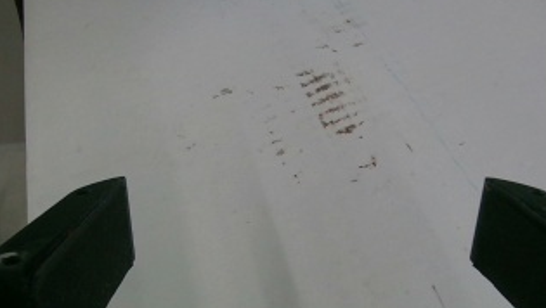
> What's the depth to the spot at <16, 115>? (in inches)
Estimated at 44.5 inches.
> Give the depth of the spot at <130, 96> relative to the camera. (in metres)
It's roughly 0.314 metres from the lens.
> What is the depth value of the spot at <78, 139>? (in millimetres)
292 millimetres.
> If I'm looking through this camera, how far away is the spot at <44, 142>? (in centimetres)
Estimated at 29.1 centimetres.
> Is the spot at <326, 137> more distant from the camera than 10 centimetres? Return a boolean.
true
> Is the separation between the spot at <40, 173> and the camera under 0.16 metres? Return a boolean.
false
